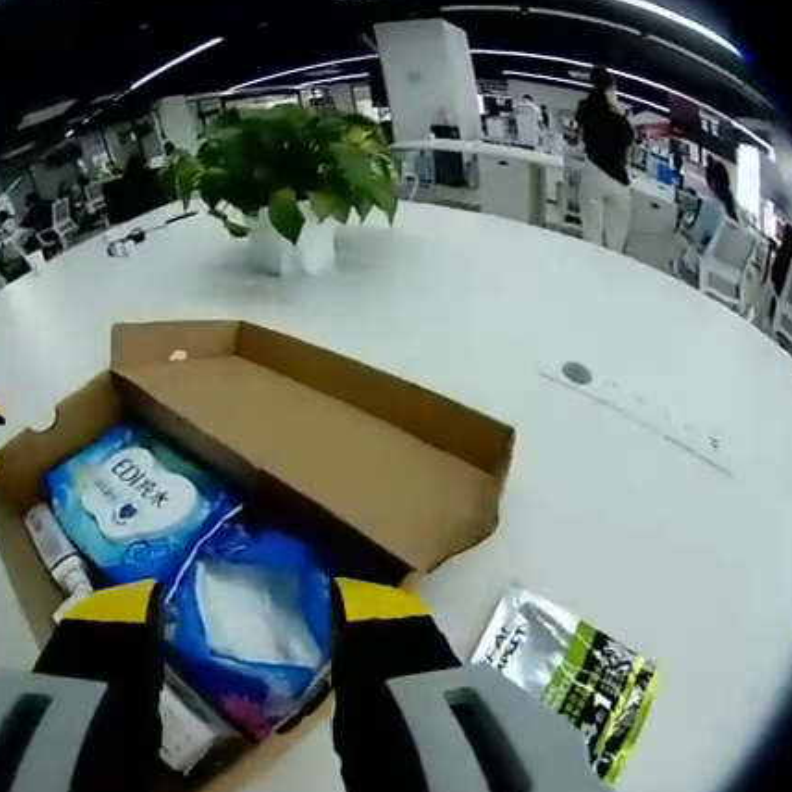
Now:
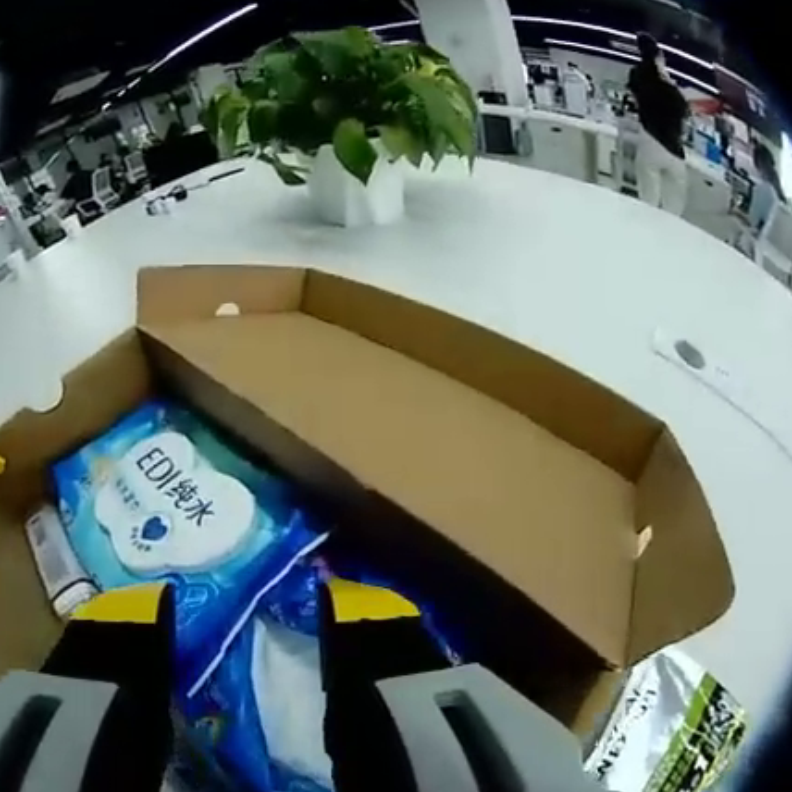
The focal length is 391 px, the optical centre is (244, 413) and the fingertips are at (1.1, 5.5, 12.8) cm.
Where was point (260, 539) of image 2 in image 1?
[201, 514]
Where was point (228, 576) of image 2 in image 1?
[180, 538]
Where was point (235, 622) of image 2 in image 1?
[183, 564]
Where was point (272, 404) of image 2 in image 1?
[210, 426]
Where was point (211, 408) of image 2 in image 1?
[166, 428]
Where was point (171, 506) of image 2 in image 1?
[139, 496]
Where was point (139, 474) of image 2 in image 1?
[114, 477]
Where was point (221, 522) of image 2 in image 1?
[174, 504]
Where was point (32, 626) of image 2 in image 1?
[33, 589]
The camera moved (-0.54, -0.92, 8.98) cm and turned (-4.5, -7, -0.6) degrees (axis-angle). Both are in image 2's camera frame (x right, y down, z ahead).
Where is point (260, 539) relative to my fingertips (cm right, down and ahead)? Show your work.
In image 1: (201, 514)
Lens distortion: small
Corrected for the turn = (201, 514) rotated by (4.5, 7, 0.6) degrees = (248, 481)
Parallax in y = 481 − 539 = -58 px
Pixels from centre = 481 − 413 = 68 px
Depth = (focal length × move down − pixels from centre × move ahead) / parallax = (391 × (-0.92) − 68 × 8.98) / (-58) = (-359.72 − 610.64) / (-58) = -970.36 / (-58) = 16.7 cm
Right of the camera ≈ 0.7 cm
Down from the camera ≈ 5.6 cm
Offset = (right, down, depth) − fingertips = (0.7, 5.6, 16.7) − (1.1, 5.5, 12.8) = (-0.4, 0.1, 3.9) cm
Between the fingers? no
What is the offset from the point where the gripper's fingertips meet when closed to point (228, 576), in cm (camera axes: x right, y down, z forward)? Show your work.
In image 1: (180, 538)
Lens distortion: small
Corrected for the turn = (180, 538) rotated by (4.5, 7, 0.6) degrees = (228, 503)
Parallax in y = 503 − 576 = -73 px
Pixels from centre = 503 − 413 = 90 px
Depth = (focal length × move down − pixels from centre × move ahead) / parallax = (391 × (-0.92) − 90 × 8.98) / (-73) = (-359.72 − 808.2) / (-73) = -1167.92 / (-73) = 16.0 cm
Right of the camera ≈ -0.7 cm
Down from the camera ≈ 7.1 cm
Offset = (right, down, depth) − fingertips = (-0.7, 7.1, 16.0) − (1.1, 5.5, 12.8) = (-1.8, 1.6, 3.2) cm
Between the fingers? no
